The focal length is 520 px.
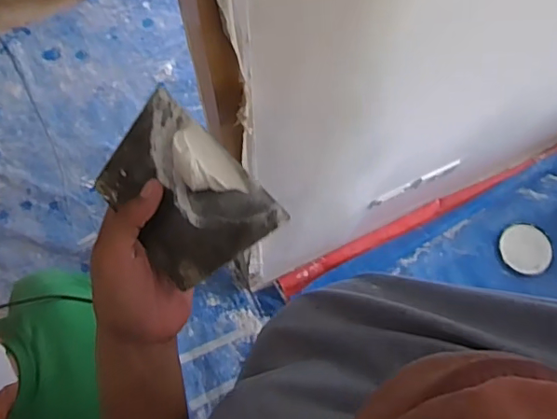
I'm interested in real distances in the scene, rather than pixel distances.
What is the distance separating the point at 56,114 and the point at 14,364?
46.91 inches

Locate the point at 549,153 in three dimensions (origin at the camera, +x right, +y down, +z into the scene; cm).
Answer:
(87.8, -18.1, 170.4)

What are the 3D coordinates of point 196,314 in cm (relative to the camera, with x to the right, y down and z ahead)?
(-25.0, 31.9, 156.5)

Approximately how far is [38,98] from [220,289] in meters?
0.926

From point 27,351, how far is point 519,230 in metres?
1.484

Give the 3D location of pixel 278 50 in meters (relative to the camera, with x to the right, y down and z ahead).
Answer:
(-0.001, -0.167, 0.544)

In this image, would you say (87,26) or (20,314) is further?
(87,26)

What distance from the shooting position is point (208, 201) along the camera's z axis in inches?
14.77

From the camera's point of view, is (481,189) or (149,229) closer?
(149,229)

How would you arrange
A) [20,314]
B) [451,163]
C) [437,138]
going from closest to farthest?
[20,314]
[437,138]
[451,163]

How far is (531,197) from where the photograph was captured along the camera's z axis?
173.4 centimetres

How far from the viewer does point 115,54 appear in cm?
185.0

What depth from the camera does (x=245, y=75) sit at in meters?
0.544

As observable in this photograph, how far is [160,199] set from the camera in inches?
14.82

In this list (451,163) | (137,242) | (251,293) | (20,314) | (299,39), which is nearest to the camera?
(137,242)

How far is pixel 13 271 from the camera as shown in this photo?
5.117 ft

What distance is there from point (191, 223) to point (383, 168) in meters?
0.852

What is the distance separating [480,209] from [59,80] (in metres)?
1.495

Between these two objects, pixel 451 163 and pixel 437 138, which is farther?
pixel 451 163

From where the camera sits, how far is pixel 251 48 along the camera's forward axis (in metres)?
0.519

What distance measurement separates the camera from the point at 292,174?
881mm

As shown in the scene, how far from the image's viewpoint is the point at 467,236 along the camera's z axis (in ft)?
5.510

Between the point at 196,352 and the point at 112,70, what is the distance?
1021mm
